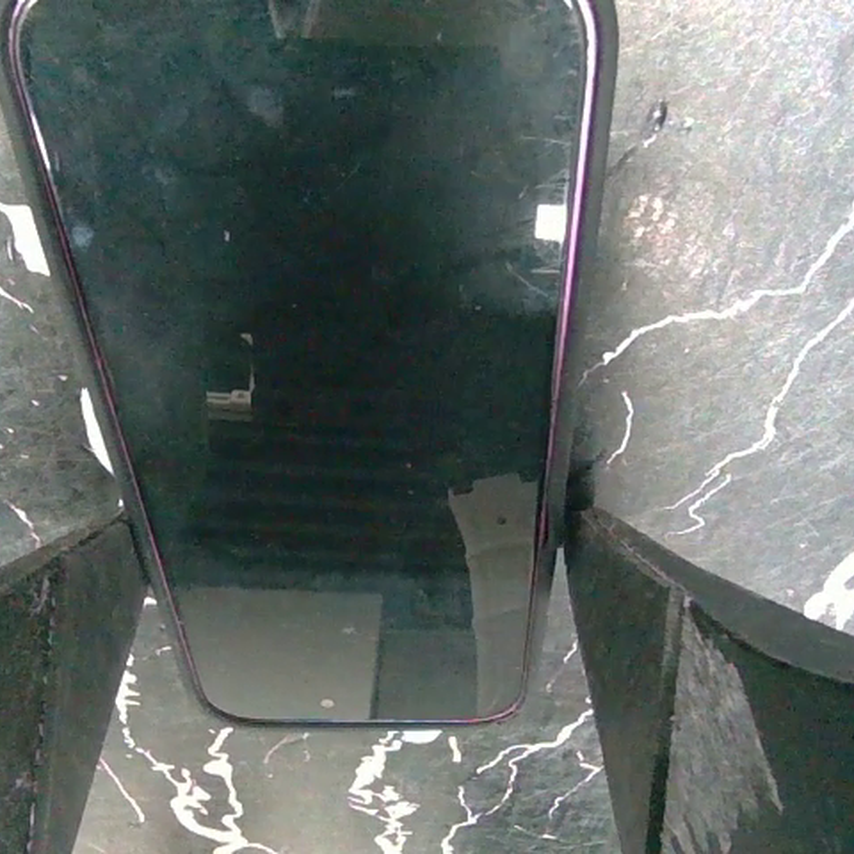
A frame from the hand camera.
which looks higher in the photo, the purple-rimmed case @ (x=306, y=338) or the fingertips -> the purple-rimmed case @ (x=306, y=338)
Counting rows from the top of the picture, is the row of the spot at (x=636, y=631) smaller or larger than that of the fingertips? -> larger
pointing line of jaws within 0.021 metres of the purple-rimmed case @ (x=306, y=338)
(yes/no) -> no
